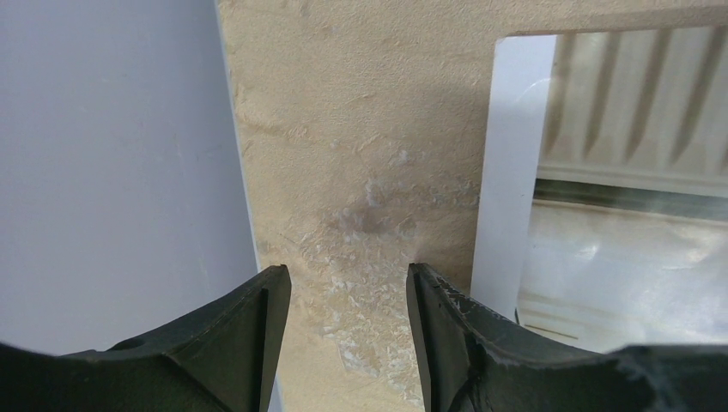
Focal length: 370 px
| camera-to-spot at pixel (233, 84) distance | 6.7 inches. |
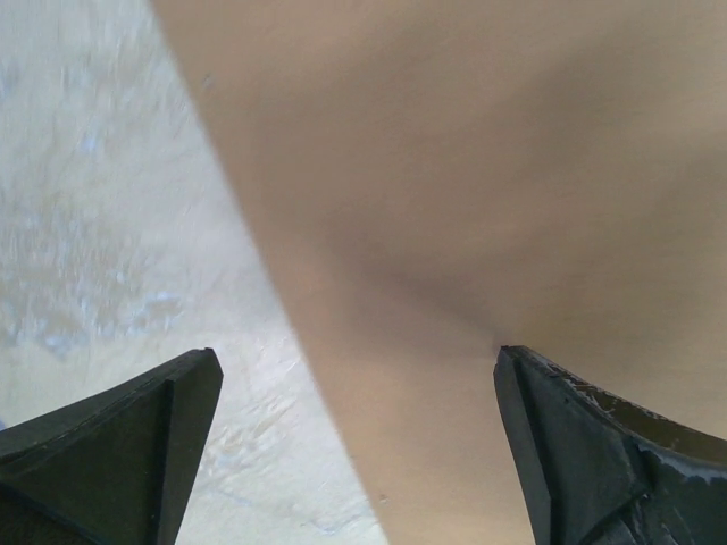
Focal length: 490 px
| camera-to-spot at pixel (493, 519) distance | 9.7 inches. |
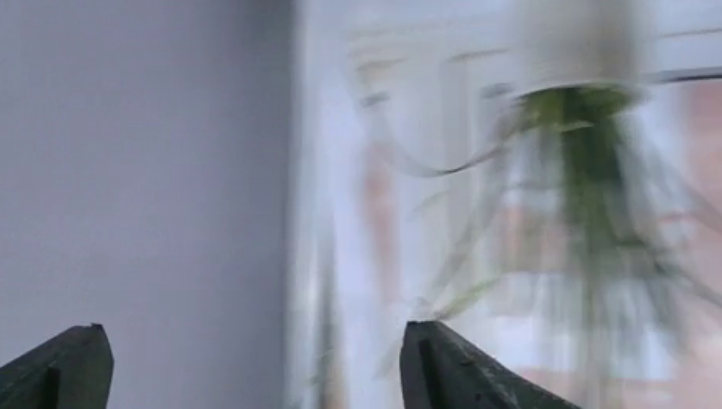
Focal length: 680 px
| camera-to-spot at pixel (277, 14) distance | 11.4 inches. |
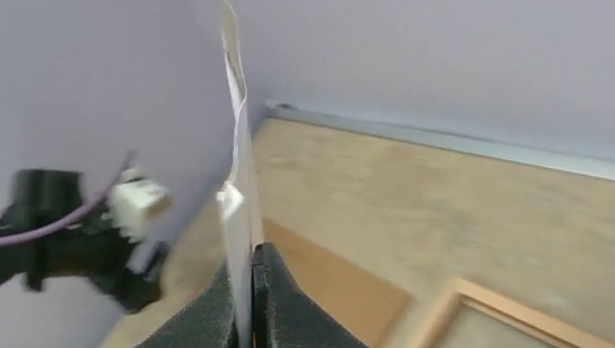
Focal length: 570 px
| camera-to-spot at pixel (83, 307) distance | 34.4 inches. |
